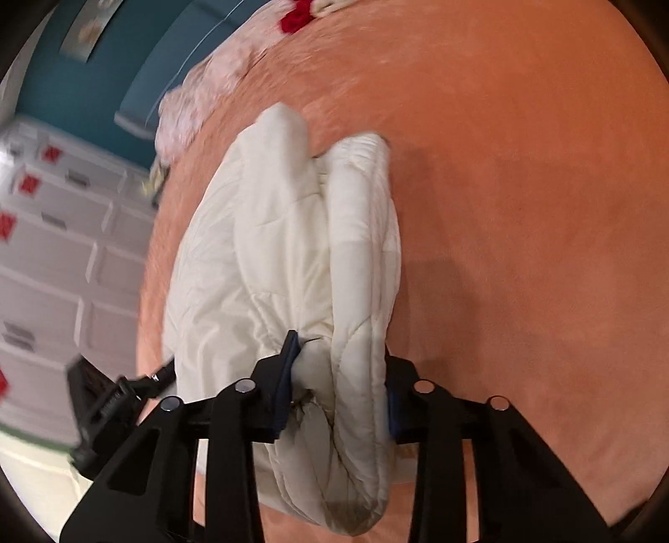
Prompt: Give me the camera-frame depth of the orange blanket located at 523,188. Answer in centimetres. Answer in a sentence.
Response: The orange blanket located at 523,188 sits about 12.8cm away.

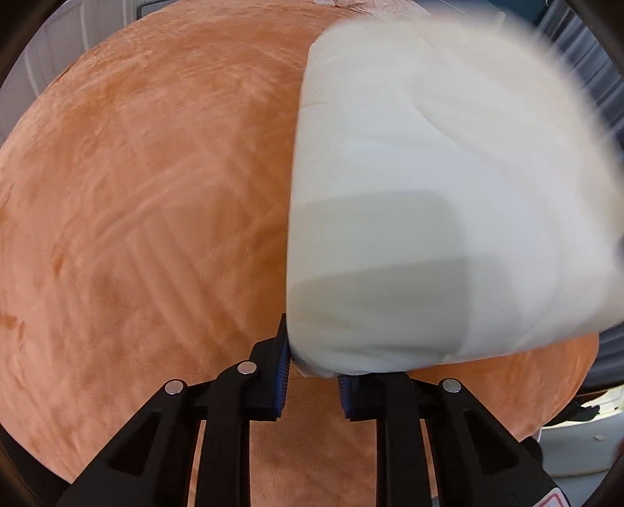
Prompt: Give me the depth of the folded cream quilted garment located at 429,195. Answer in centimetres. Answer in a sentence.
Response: The folded cream quilted garment located at 429,195 sits about 8.3cm away.

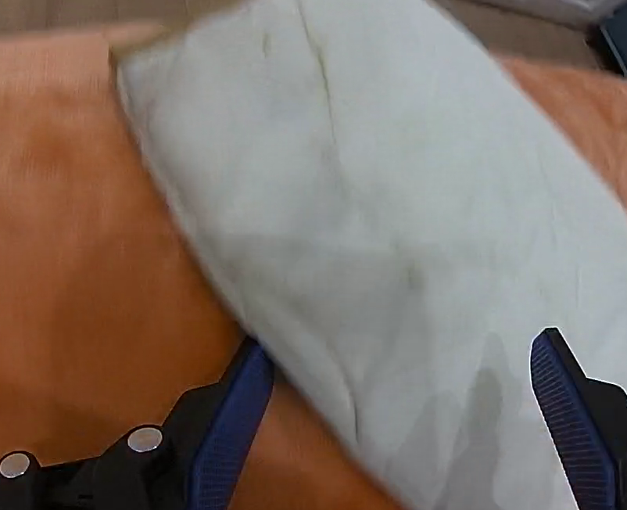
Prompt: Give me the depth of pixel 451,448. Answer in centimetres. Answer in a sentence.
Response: Pixel 451,448 sits about 13.7cm away.

